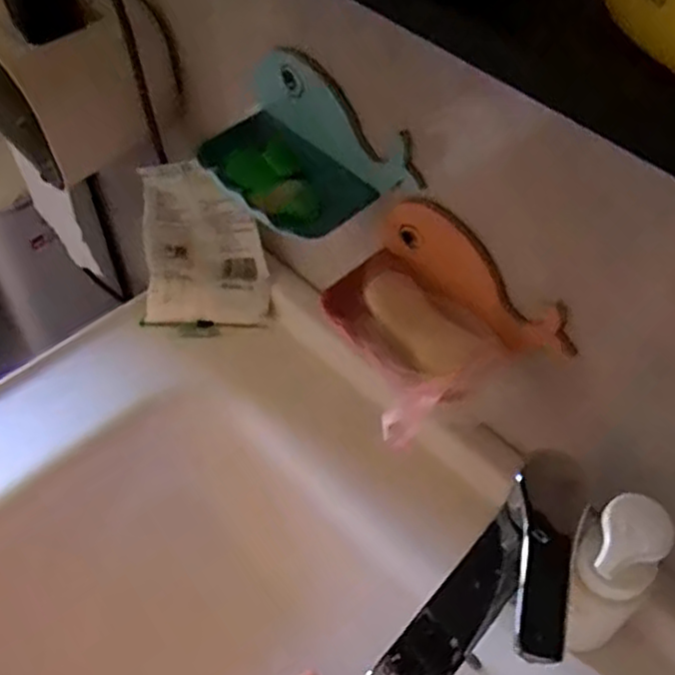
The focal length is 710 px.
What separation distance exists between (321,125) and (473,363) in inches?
7.77

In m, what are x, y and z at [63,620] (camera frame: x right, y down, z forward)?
(-0.215, 0.222, 0.560)

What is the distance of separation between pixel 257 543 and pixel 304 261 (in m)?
0.251

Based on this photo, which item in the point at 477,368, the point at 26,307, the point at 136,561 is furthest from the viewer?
the point at 26,307

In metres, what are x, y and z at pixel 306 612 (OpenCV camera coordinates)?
(-0.029, 0.250, 0.647)

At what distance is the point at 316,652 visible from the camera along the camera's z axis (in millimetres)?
649

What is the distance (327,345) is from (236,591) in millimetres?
230

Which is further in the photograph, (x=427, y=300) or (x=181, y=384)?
(x=181, y=384)

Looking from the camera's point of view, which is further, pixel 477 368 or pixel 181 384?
pixel 181 384

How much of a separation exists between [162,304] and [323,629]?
0.332 meters

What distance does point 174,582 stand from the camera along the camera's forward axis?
59.9 centimetres

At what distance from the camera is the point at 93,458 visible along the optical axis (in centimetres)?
58.5

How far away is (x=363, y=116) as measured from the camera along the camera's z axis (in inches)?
18.43

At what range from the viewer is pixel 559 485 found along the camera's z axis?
0.394m

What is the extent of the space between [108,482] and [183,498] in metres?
0.061

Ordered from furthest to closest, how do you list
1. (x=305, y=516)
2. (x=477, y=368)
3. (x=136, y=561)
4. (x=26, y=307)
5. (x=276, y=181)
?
(x=26, y=307) → (x=305, y=516) → (x=136, y=561) → (x=276, y=181) → (x=477, y=368)

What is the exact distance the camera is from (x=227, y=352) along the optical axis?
0.643 m

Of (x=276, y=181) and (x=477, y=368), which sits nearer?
(x=477, y=368)

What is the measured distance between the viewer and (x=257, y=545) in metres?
0.624

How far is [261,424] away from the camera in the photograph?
611 mm

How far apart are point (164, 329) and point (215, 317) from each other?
0.155ft

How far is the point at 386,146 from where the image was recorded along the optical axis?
1.571 feet

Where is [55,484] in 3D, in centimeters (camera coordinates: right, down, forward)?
(-22.5, 11.7, 56.8)
